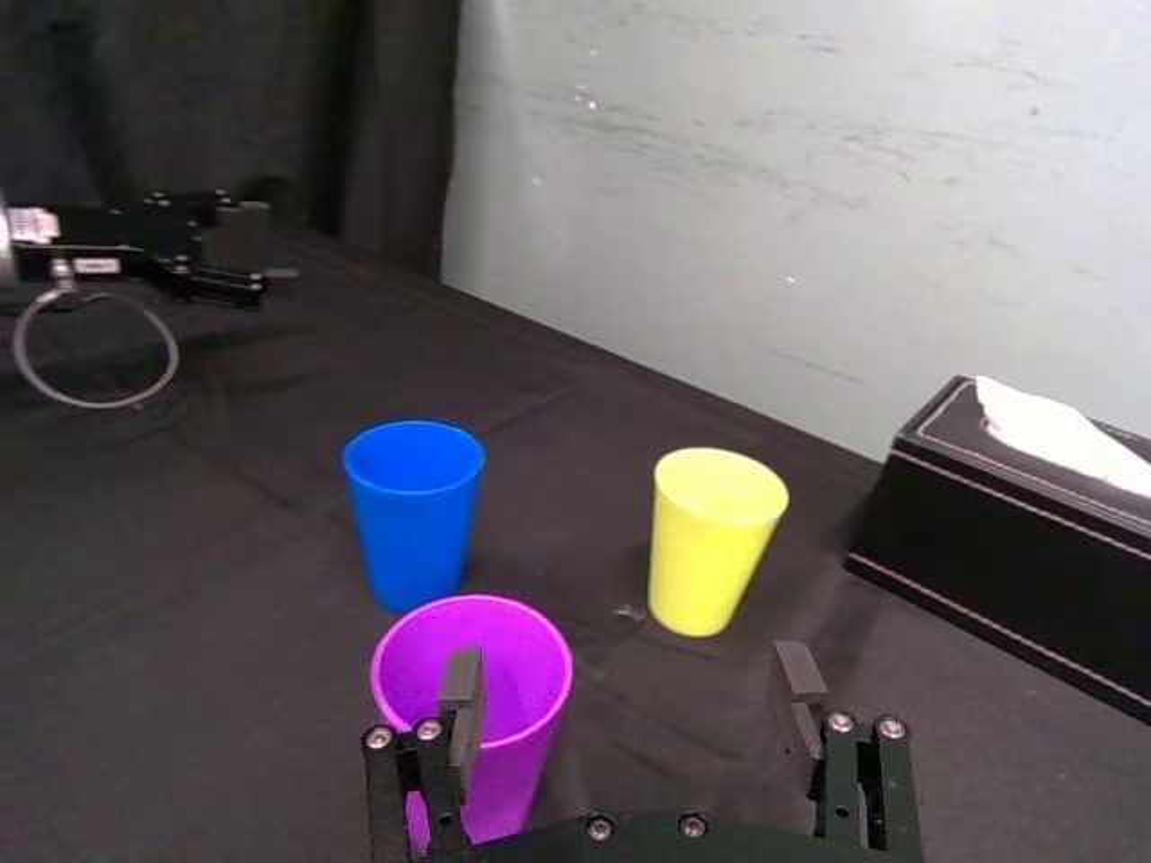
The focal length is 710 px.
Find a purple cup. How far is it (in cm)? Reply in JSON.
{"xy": [518, 770], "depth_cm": 22.1}
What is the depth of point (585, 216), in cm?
95.9
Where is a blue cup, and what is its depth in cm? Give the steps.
Pixel: (414, 511)
Edge pixels: (356, 526), (475, 500)
Apparent span = sqrt((475 - 356)^2 + (526 - 500)^2) = 122 px
True span ≈ 5.7 cm
Distance from the camera = focal length * true span / apparent span = 710 * 5.7 / 122 = 33.2 cm
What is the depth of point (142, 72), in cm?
76.9
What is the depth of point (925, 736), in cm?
32.7
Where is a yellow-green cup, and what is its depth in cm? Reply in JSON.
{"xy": [716, 536], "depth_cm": 32.0}
